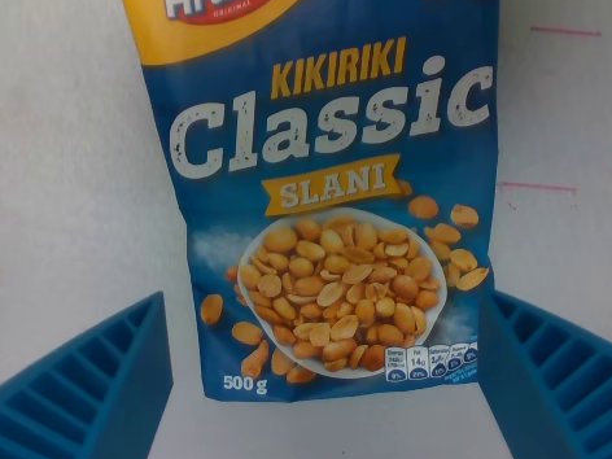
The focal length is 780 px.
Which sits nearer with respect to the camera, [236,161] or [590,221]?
[236,161]

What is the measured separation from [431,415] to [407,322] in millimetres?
78

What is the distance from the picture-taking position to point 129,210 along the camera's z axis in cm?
35.4

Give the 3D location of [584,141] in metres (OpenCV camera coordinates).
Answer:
(0.120, -0.038, 0.340)

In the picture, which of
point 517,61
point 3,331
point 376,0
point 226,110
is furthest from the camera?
point 3,331

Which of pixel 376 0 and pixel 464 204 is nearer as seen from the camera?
pixel 376 0

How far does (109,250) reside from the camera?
0.362m

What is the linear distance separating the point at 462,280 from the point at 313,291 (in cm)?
6.3

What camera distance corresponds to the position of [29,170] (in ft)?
1.138

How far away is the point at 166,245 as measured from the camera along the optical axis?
360 millimetres

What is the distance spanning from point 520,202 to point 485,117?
0.238 feet

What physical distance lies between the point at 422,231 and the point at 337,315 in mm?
58

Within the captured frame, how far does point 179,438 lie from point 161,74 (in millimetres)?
196

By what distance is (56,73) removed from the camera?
0.330 metres

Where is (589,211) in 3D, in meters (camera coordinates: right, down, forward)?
(0.127, -0.008, 0.353)

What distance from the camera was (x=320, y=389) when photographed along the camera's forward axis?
359 millimetres

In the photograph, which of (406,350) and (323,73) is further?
(406,350)

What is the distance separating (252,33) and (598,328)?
21.8 centimetres

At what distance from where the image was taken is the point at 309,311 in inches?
13.53

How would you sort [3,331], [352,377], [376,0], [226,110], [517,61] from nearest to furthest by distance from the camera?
[376,0] < [226,110] < [517,61] < [352,377] < [3,331]

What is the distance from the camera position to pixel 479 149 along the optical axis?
11.70 inches

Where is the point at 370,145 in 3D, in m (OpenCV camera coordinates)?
(0.025, -0.032, 0.301)

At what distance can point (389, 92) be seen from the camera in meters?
0.293
